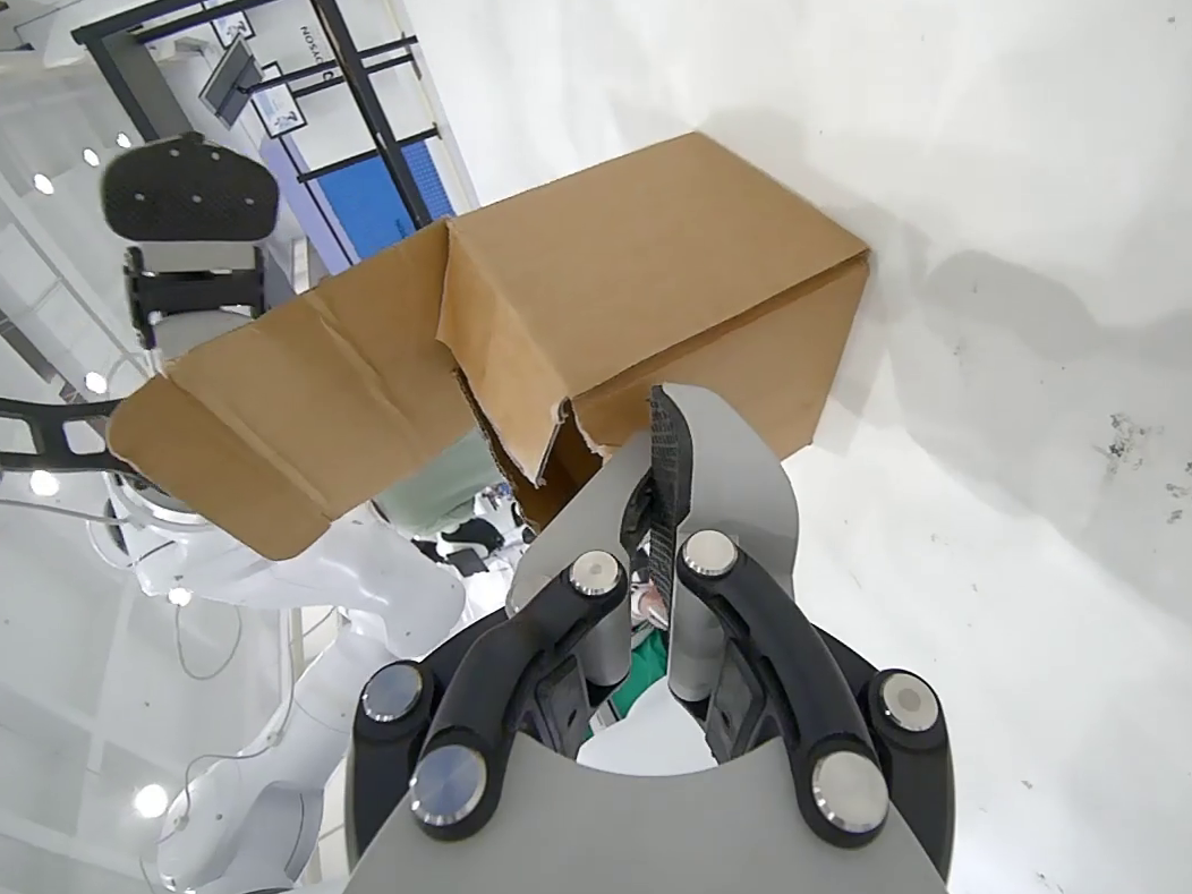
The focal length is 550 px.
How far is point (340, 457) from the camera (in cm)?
18.7
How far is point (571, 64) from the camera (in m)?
0.230
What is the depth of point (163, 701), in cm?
386.2
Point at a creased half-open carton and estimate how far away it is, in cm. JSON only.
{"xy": [535, 318], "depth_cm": 12.2}
